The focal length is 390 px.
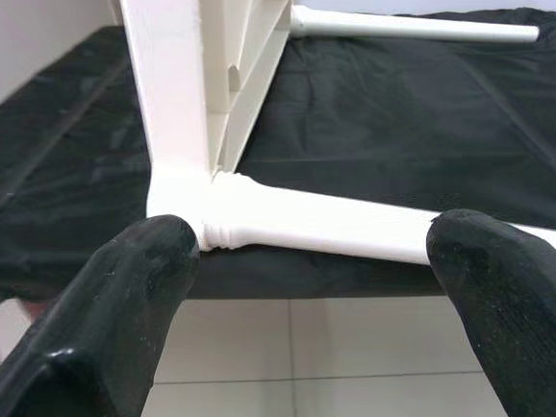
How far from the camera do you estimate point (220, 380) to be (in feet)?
2.627

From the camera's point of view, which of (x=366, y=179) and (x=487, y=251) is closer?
(x=487, y=251)

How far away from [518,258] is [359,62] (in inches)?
18.77

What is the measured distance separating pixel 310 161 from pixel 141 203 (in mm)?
130

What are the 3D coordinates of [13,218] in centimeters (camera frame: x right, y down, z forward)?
(-17.6, 0.7, 26.2)

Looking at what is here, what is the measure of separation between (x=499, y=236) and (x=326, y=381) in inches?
31.42

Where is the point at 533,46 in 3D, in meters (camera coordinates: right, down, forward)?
(0.345, -0.219, 0.526)

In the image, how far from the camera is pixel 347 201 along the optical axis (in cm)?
22.1

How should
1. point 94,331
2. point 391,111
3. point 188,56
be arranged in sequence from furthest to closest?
point 391,111
point 188,56
point 94,331

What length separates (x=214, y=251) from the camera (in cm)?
23.1

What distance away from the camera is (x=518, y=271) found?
0.068 metres

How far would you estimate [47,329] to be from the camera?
0.193 ft

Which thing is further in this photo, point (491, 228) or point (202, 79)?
point (202, 79)

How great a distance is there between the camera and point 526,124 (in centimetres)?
35.1

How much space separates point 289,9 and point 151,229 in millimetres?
505

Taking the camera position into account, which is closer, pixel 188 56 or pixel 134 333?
pixel 134 333

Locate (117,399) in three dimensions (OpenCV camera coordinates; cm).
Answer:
(-2.6, 3.1, 6.3)

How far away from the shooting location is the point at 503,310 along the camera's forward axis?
73mm

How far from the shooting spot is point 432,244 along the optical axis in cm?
10.0

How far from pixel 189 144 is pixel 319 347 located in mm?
712

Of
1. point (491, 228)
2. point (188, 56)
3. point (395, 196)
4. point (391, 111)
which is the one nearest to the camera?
point (491, 228)

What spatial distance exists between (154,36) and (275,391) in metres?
0.752

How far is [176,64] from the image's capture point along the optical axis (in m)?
0.196
